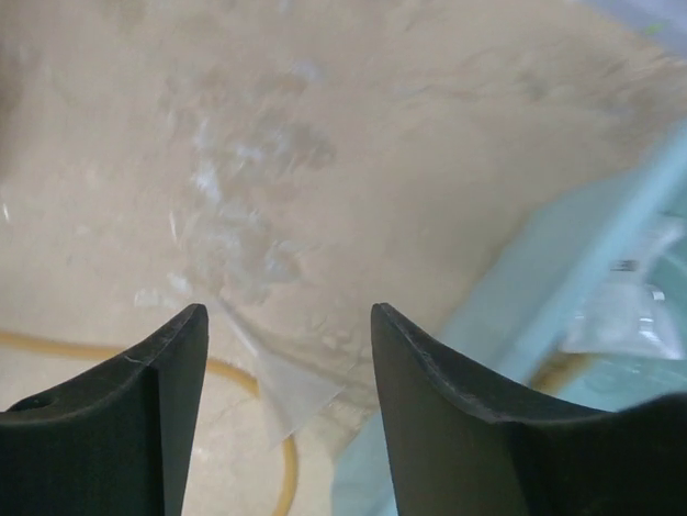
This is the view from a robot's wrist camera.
[request] Suppose the small packet at x=627, y=310 gets bumped rightward in the photo. Does that move it toward the centre?
[reply] no
[request] Trimming one side off the image so that the small packet at x=627, y=310 stays in, which side goes, the left or right?
[reply] left
